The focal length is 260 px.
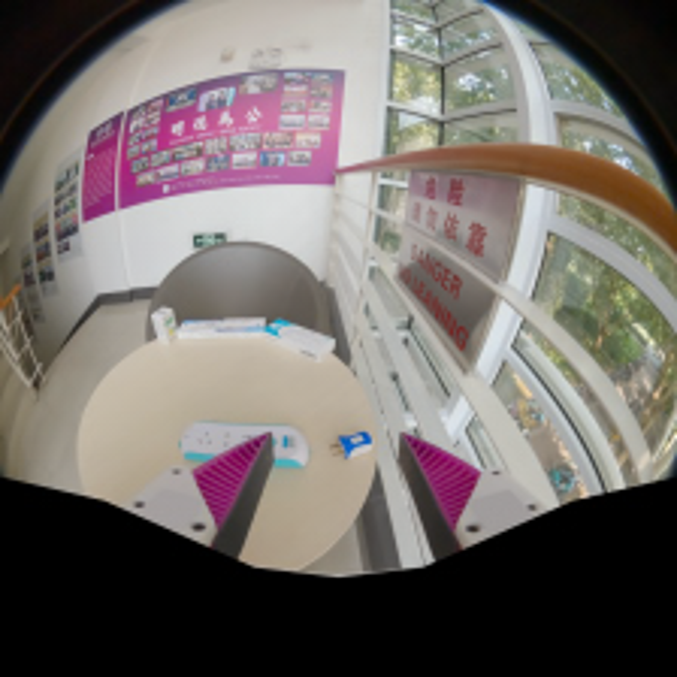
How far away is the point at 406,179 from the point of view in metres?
2.083

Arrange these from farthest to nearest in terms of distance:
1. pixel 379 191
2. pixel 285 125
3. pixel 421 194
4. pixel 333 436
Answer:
pixel 379 191 > pixel 285 125 > pixel 421 194 > pixel 333 436

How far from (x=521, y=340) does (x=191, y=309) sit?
184.0 cm

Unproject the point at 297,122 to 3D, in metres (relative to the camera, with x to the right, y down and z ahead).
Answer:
(-0.338, -1.764, 1.600)

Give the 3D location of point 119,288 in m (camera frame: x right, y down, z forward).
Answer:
(-2.499, -0.556, 2.167)

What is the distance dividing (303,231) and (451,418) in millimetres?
1967

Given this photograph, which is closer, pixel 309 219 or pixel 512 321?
pixel 512 321

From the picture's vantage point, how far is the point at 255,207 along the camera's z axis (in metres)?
2.011

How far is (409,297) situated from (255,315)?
2.613 ft

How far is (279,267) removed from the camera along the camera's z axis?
3.832 feet

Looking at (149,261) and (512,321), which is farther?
(149,261)

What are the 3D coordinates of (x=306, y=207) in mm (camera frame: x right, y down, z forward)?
(-276, -1123, 2074)

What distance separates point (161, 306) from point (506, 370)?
1.991m

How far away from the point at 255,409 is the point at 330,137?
2206mm

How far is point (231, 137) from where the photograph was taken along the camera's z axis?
1583 mm

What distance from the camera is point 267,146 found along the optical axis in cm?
169.8

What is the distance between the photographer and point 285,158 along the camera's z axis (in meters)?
1.791

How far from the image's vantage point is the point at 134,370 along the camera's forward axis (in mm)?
452

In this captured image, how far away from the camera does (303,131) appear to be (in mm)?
1661

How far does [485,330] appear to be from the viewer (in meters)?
0.346

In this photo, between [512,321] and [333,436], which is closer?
[333,436]

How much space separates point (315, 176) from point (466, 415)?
2.268 meters

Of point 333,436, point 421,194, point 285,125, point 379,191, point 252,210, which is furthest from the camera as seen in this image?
point 379,191
